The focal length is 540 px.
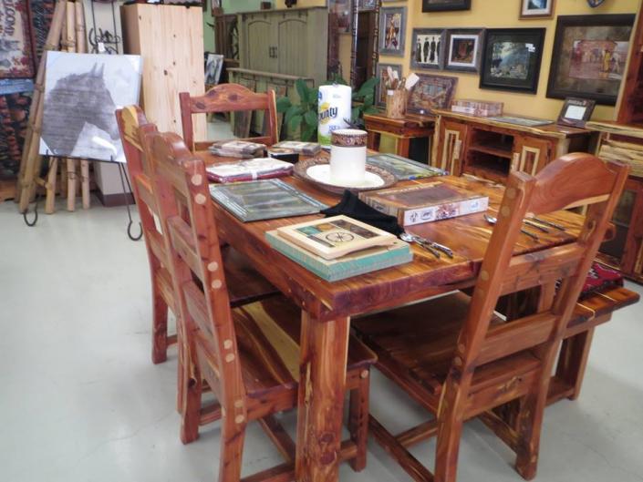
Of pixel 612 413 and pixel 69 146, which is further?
pixel 69 146

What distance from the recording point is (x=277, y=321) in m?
1.58

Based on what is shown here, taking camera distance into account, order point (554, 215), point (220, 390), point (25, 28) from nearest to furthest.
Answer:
point (220, 390)
point (554, 215)
point (25, 28)

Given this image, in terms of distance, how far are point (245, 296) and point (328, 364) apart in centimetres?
56

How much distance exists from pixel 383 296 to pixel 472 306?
0.72 ft

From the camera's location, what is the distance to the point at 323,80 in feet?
18.9

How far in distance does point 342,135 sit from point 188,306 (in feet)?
2.30

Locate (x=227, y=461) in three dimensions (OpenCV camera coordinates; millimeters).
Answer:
(-241, 567, 1375)

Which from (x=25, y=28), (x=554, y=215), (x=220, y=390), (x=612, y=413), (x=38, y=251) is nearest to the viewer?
(x=220, y=390)

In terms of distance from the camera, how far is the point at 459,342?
1.26 metres

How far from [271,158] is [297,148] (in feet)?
0.61

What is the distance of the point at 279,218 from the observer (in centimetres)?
145

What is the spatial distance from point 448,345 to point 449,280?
39cm

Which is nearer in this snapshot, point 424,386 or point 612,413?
point 424,386

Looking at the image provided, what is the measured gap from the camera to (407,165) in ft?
6.86

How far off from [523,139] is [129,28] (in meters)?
2.80

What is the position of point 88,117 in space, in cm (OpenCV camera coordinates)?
(-151, -80, 346)

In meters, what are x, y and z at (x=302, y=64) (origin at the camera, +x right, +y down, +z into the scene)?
(-0.21, -1.95, 5.91)

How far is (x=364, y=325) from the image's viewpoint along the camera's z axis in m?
1.61

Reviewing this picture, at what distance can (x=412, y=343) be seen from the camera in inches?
60.1

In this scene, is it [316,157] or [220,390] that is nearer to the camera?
[220,390]

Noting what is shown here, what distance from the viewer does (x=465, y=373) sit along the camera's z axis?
1.26m

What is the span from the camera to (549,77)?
354 cm
